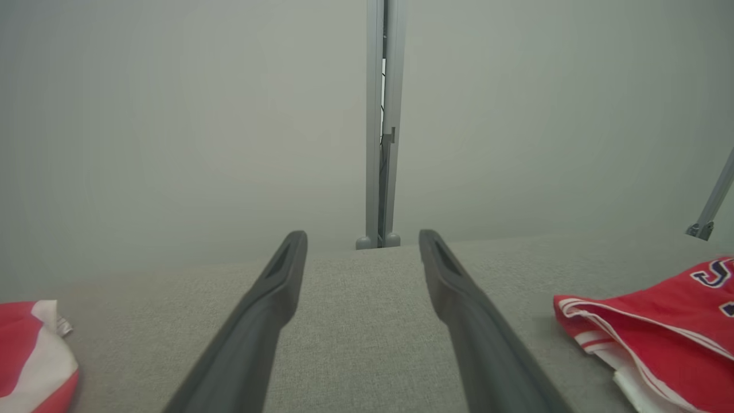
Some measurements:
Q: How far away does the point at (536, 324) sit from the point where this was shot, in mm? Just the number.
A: 258
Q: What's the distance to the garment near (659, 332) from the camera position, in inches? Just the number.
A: 8.2
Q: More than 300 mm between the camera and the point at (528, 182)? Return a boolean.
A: true
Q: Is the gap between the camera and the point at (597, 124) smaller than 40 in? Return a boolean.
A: true
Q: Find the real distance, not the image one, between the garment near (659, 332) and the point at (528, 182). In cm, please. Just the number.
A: 56.2
